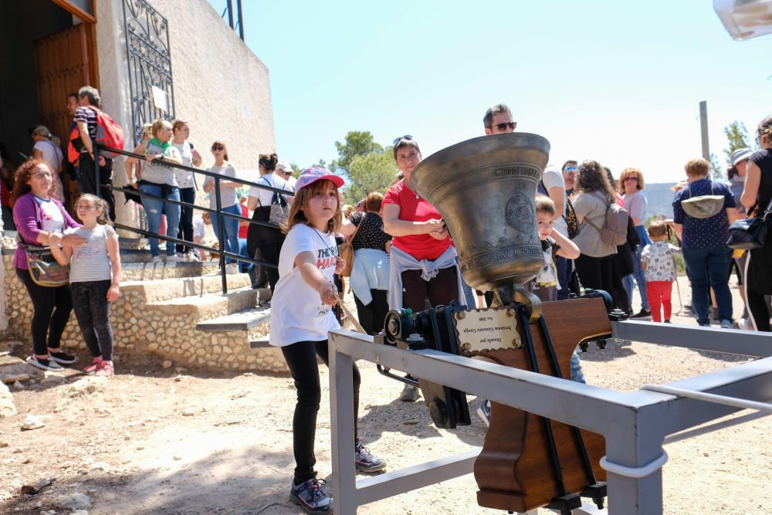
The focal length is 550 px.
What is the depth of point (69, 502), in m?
2.59
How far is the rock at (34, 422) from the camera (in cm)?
361.3
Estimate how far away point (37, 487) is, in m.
2.77
